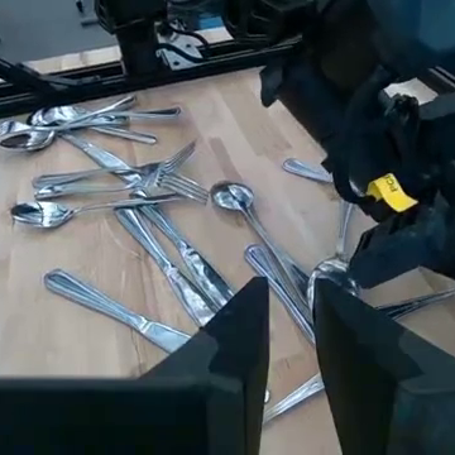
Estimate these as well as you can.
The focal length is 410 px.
the thin metal utensil handle located at [295, 164] lateral displacement from the gripper axis (cm): 3 right
the spoon located at [233, 195] approach depth from the jaw tips (cm): 31
the thin metal utensil handle located at [295, 164] offset from the jaw tips along pointing direction (cm): 36
